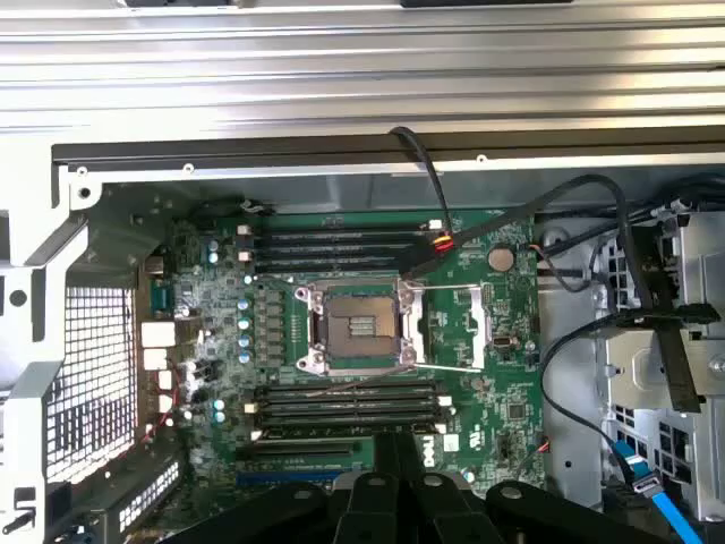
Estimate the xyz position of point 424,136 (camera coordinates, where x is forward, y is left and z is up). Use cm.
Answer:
(21.0, -3.0, 6.6)

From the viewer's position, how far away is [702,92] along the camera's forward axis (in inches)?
15.17

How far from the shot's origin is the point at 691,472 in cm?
28.3

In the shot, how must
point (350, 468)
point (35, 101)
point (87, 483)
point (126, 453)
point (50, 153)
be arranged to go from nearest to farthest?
point (50, 153), point (87, 483), point (126, 453), point (350, 468), point (35, 101)

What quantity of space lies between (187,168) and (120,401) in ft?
0.568

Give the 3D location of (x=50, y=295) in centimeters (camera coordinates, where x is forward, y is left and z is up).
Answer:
(22.0, 15.5, -0.9)

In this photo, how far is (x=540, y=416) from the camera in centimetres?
35.8

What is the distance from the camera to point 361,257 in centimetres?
35.8

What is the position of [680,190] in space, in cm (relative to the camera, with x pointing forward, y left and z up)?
(29.4, -21.2, 5.8)

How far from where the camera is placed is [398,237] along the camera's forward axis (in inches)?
14.09

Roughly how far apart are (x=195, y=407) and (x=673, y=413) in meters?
0.345

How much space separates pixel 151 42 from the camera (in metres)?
0.383

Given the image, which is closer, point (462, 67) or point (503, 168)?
point (503, 168)

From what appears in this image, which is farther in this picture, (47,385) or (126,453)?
(126,453)

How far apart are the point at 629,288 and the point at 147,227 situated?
350 mm

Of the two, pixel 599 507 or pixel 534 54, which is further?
pixel 534 54

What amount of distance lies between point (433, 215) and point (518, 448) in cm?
19.9

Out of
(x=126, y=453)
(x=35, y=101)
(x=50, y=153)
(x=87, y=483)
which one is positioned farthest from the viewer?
(x=35, y=101)

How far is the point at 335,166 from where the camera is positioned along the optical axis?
210mm

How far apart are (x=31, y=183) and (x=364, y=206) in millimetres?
209

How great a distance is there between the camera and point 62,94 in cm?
38.1

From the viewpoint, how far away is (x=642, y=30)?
15.42 inches

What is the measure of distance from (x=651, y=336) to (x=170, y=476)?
13.51 inches
